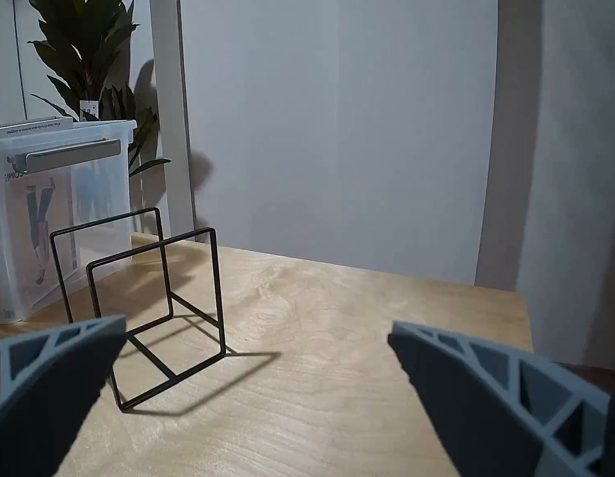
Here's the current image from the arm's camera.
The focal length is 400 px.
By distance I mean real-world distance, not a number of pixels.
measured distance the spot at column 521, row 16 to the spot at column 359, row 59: 0.6 m
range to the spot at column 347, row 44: 1.3 m
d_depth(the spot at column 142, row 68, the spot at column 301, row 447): 1.3 m
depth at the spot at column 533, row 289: 1.5 m
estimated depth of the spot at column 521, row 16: 1.2 m
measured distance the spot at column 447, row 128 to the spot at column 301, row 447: 1.2 m
